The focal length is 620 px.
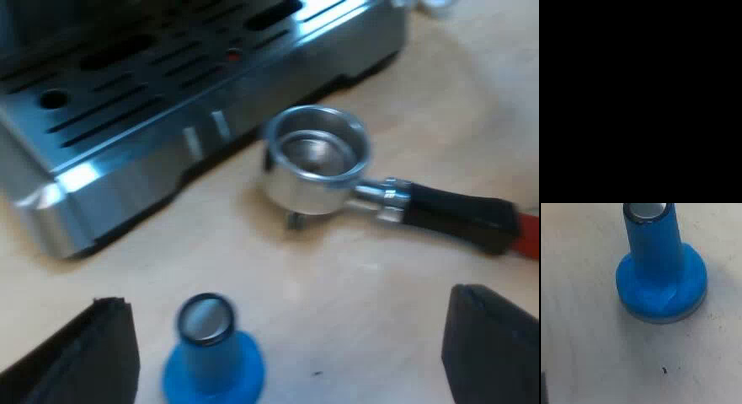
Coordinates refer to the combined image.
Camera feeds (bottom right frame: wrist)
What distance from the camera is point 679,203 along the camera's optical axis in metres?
0.391

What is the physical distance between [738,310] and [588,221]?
0.113 meters

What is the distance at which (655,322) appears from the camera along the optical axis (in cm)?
34.3

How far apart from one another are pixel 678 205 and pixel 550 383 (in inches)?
5.32

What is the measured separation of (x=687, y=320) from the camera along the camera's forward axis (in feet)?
1.133

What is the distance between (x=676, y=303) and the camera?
33.4 cm

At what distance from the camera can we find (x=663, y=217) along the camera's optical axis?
29.6cm

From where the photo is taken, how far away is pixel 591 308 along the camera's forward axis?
1.173 ft

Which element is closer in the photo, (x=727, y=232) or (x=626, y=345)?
(x=626, y=345)

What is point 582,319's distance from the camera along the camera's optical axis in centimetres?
35.4

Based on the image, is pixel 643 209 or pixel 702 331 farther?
pixel 702 331

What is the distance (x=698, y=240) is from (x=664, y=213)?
0.264 ft

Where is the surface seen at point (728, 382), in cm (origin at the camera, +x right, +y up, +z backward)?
(4.4, -4.1, -32.3)

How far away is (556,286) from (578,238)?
0.117 feet

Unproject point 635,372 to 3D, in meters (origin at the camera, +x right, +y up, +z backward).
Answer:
(-0.003, -0.036, -0.333)

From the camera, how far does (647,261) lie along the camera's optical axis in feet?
1.047

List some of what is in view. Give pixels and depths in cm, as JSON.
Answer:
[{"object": "blue tamper", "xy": [660, 259], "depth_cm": 31.8}]

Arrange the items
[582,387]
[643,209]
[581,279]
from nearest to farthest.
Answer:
[643,209]
[582,387]
[581,279]
